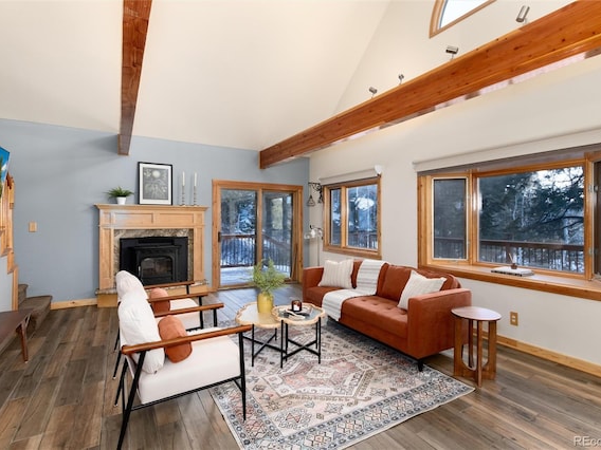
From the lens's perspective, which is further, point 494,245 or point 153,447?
point 494,245

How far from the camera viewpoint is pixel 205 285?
571 centimetres

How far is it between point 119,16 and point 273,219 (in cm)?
406

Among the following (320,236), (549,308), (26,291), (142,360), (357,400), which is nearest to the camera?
(142,360)

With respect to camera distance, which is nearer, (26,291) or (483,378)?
(483,378)

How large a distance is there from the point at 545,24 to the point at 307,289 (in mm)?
3530

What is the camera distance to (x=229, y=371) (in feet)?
7.04

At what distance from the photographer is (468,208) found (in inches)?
164

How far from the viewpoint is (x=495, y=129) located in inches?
135

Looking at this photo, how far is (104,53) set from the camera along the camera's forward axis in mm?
3936

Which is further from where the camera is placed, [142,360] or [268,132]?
[268,132]

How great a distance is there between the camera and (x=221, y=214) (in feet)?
20.1

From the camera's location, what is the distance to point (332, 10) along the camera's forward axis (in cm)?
437

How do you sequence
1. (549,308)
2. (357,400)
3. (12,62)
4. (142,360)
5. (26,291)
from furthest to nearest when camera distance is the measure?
(26,291)
(12,62)
(549,308)
(357,400)
(142,360)

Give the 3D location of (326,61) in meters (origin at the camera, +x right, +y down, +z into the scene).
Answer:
(0.41, -2.59, 5.02)

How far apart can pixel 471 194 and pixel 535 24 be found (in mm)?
2362

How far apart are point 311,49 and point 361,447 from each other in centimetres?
490

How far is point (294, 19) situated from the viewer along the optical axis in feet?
14.1

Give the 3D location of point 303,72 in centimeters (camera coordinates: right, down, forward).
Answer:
(4, -243, 504)

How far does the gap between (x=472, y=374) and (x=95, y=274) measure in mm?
5316

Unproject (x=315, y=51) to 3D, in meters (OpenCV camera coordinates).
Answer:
(0.23, -2.64, 4.81)

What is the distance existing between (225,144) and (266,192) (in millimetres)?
1236

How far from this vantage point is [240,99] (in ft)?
16.9
